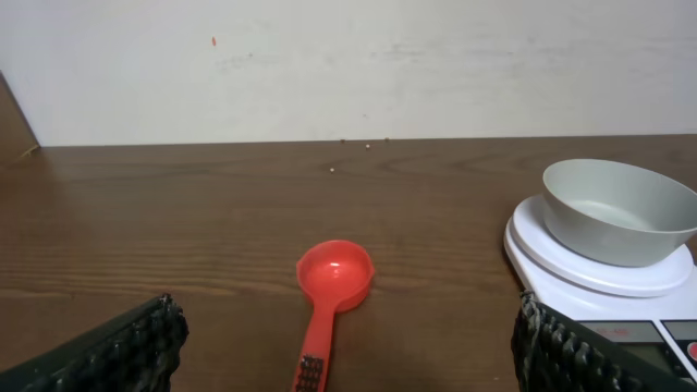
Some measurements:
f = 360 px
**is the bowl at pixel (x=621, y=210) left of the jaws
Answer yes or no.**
No

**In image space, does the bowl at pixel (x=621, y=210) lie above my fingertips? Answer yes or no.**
Yes

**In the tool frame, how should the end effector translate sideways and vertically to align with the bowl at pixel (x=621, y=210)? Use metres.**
0.263 metres to the right and 0.090 metres down

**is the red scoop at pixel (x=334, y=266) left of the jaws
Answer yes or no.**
Yes

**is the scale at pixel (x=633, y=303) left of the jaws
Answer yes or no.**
No

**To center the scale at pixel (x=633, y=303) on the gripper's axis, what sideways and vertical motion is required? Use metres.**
0.221 metres to the right and 0.123 metres down

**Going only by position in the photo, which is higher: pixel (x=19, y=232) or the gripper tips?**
Pixel (x=19, y=232)

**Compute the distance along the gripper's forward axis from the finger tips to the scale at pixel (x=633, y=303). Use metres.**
0.139 metres

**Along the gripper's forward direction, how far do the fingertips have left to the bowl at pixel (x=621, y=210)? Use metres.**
0.230 metres

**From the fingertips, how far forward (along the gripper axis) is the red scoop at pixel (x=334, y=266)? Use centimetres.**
19.3 centimetres

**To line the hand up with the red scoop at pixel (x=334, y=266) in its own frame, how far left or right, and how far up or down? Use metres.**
0.015 metres to the left and 0.128 metres down

